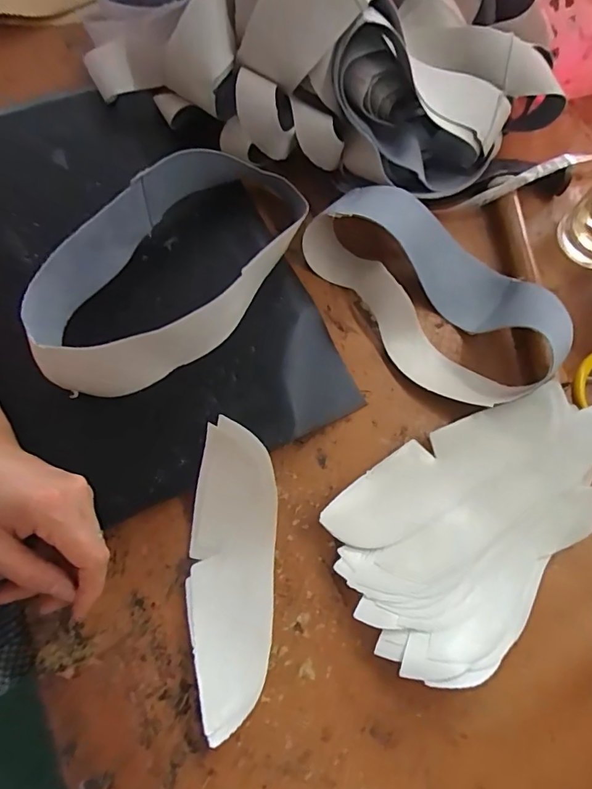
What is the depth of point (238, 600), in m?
0.32
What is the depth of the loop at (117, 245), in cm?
38.7
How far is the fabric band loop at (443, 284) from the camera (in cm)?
42.1
